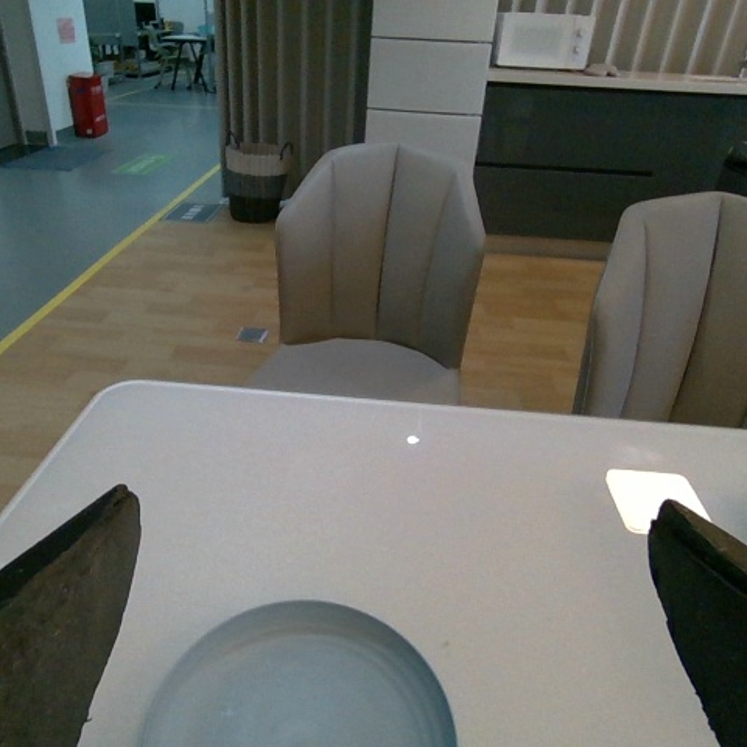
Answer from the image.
offset from gripper axis to the plate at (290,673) - left 4.1 cm and down 33.2 cm
gripper advance to level with the plate - 20.1 cm
